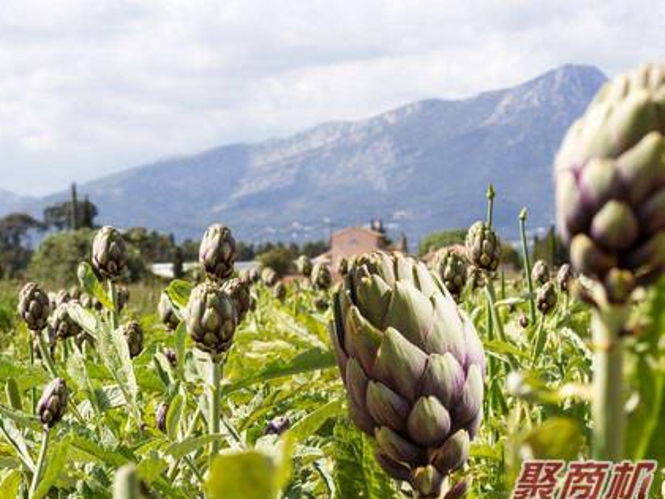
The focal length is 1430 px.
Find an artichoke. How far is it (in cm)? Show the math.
Location: (409, 368)
Edges: (378, 251), (438, 495)
Size in pixels = √((438 - 378)² + (495 - 251)²) = 251 px
Physical size ≈ 12.4 cm
Depth = focal length × physical size / size in pixels = 1430 × 12.4 / 251 = 70.6 cm
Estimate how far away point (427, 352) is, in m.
0.702
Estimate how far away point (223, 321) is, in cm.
98.2
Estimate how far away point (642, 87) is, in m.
0.533
